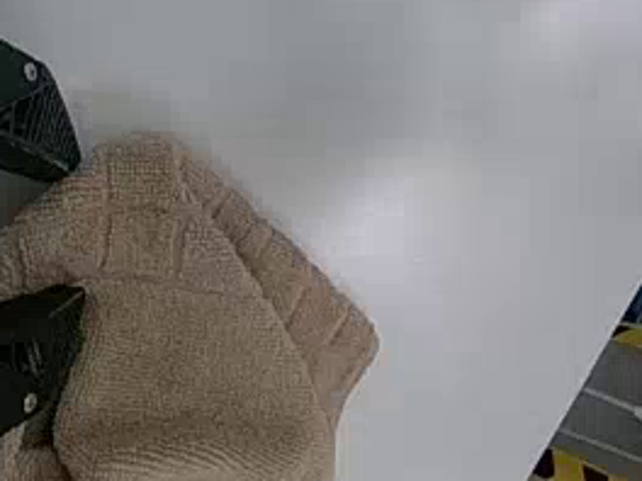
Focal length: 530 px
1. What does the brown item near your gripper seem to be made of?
It seems to be made of woven, terry-like fabric.
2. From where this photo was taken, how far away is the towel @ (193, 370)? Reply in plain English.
From the lens, the towel @ (193, 370) is about 22.5 centimetres away.
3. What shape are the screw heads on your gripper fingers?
Round
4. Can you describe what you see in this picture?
A crumpled brown towel lies on a pale, smooth table between my two black gripper fingers, with a bit of floor with yellow and black markings visible at the lower right.
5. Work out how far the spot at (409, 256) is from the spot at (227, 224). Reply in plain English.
A straight line from the spot at (409, 256) to the spot at (227, 224) would be 13.7 centimetres long.
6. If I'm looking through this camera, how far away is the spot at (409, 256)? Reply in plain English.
Seen from the camera, the spot at (409, 256) lies at a depth of 34.0 centimetres.
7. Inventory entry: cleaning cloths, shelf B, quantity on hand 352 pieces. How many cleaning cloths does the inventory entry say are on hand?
352 pieces
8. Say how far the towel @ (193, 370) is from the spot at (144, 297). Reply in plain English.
The towel @ (193, 370) and the spot at (144, 297) sit about 3.8 centimetres from each other.
